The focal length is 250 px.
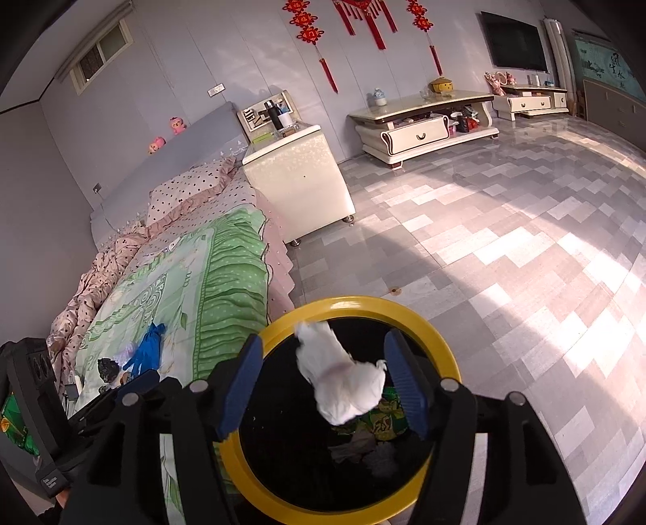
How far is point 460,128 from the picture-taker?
1695mm

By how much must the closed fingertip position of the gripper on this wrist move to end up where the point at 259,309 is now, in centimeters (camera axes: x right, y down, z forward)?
(-13.2, 3.3, 36.5)

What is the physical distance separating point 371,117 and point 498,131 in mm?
1306

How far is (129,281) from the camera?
2.921 ft

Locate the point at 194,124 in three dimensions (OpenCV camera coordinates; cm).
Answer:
(-113.7, -134.1, 168.7)

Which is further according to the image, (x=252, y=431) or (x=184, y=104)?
(x=184, y=104)

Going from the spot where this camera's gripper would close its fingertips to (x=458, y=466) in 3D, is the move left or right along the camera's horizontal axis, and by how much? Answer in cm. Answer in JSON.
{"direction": "right", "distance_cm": 3.6}

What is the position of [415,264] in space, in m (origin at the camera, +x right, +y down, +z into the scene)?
(0.403, -0.048, 1.029)

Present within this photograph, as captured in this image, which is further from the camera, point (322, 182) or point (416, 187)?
point (416, 187)

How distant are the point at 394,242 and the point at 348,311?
3.141ft

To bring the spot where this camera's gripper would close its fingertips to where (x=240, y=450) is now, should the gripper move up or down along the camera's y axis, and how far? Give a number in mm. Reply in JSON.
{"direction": "down", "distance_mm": 164}

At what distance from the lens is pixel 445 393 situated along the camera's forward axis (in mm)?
75

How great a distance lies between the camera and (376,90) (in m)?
1.762

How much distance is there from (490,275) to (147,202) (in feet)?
8.244

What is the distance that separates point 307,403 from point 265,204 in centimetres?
104.1

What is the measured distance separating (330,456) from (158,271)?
2.764 ft

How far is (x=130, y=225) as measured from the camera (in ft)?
5.780

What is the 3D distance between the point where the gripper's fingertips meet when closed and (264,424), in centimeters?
24.3

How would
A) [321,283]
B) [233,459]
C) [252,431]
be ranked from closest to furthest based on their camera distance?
[233,459], [252,431], [321,283]

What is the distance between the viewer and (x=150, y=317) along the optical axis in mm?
578

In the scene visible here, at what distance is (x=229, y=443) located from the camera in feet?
0.725

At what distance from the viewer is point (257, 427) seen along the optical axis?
0.900ft

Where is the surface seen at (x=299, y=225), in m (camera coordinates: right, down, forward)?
(-0.132, -0.282, 1.400)

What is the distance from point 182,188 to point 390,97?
6.904 ft

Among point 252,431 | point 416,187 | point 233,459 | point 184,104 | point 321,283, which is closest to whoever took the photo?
point 233,459

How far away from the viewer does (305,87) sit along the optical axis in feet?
5.894

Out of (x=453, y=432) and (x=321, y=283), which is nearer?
(x=453, y=432)
